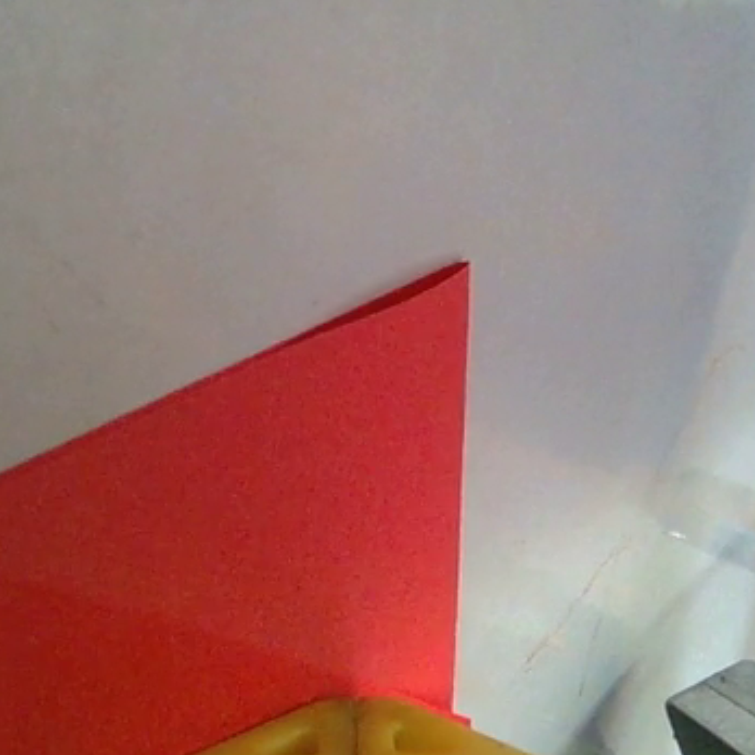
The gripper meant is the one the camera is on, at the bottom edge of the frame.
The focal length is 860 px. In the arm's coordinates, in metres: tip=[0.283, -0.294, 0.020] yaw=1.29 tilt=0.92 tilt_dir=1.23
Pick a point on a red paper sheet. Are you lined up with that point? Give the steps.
Red paper sheet: pixel (276, 504)
Where the gripper would land if it went straight down: (324, 724)
Gap right in the picture ~ -0.007 m
Gap up in the picture ~ 0.033 m
Picture right, in the arm's axes = (cos(yaw), sin(yaw)) = (cos(1.29), sin(1.29)) = (0.277, 0.961)
Picture up, in the arm's axes = (-sin(yaw), cos(yaw)) = (-0.961, 0.277)
Move = gap right * picture right + gap up * picture up = -0.007 * (0.277, 0.961) + 0.033 * (-0.961, 0.277) = (-0.034, 0.002) m
New position = tip + move = (0.283, -0.294) + (-0.034, 0.002) = (0.249, -0.292) m
Distance to move = sqrt((-0.034)**2 + 0.002**2) = 0.034 m
Lined up (within 0.02 m)? 0.034 >= 0.02, so no
